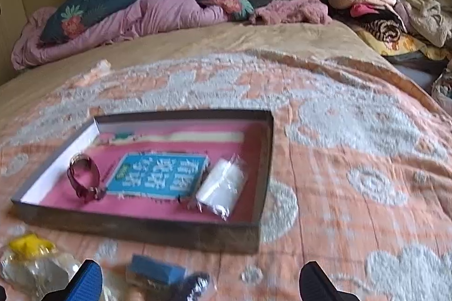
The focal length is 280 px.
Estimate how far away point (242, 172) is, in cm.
32.5
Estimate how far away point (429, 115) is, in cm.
39.4
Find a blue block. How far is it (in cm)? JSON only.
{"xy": [147, 267], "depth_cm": 22.8}
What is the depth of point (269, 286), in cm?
22.3
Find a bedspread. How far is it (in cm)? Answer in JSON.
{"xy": [383, 192], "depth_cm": 27.6}
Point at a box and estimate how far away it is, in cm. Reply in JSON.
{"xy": [99, 217], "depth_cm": 26.5}
